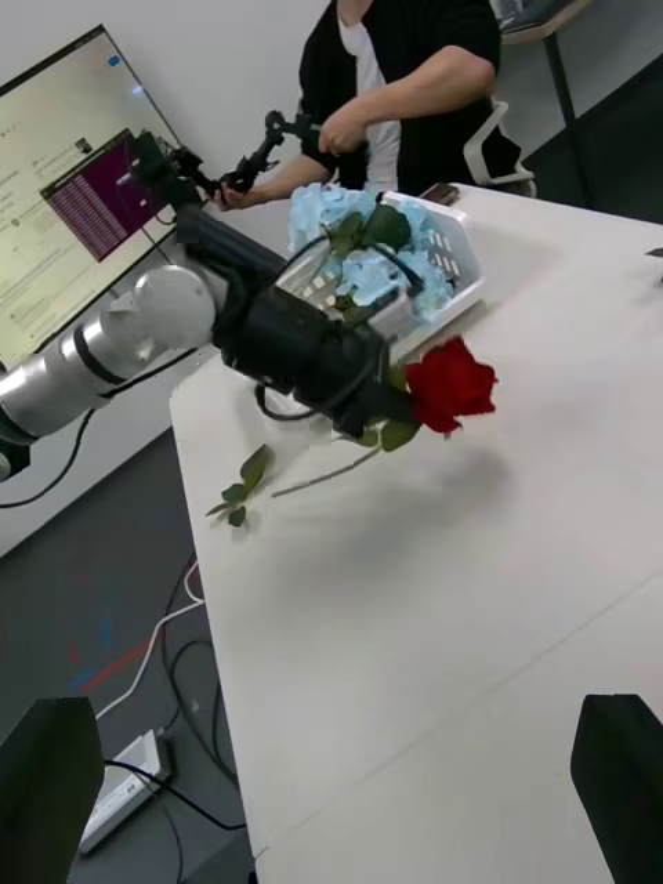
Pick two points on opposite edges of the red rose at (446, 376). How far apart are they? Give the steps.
Physical size: about 6.8 cm
Opposite edges: (433, 349), (465, 414)
Size in pixels = sqrt((465 - 433)^2 + (414 - 349)^2) = 72 px
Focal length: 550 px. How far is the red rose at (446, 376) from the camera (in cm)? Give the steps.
Depth = focal length * physical size / size in pixels = 550 * 6.8 / 72 = 51.9 cm
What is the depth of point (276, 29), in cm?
203.4
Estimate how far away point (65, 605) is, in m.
2.238
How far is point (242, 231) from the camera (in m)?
2.349
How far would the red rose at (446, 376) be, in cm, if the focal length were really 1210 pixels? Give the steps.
Depth = focal length * physical size / size in pixels = 1210 * 6.8 / 72 = 114.3 cm
